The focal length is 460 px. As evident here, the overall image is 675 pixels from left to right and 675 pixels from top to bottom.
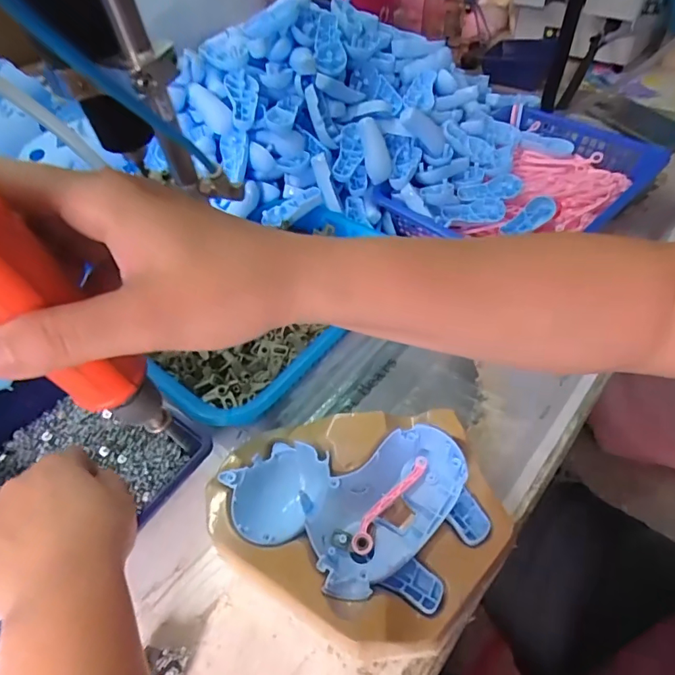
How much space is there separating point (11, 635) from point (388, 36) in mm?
618

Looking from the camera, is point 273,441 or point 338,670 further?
point 273,441

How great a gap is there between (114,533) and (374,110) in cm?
46.3

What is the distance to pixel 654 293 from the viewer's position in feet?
0.798

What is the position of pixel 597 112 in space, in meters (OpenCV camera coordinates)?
(0.396, -0.343, 0.707)

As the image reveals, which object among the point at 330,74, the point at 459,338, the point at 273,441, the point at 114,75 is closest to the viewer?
the point at 114,75

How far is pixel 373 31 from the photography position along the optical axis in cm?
53.5

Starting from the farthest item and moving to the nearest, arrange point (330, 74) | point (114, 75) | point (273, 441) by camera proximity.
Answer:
point (330, 74) → point (273, 441) → point (114, 75)

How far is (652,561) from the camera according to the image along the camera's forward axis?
44.1 centimetres

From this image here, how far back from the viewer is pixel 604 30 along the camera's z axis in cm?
76.4

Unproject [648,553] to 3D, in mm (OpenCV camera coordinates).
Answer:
(300, 209, 449)

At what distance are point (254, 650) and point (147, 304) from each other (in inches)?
10.16

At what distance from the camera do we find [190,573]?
33.3 cm

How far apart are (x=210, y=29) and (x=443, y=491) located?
2.851ft

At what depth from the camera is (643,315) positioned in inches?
9.63

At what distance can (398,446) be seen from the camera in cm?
33.9

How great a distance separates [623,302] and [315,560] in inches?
9.01

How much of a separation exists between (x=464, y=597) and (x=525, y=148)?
51.7cm

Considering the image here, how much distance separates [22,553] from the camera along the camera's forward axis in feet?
0.736

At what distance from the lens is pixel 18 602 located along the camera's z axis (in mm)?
209

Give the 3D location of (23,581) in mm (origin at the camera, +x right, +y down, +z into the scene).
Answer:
(-145, 112, 214)

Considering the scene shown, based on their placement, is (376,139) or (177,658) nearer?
(177,658)

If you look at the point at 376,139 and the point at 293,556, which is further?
the point at 376,139
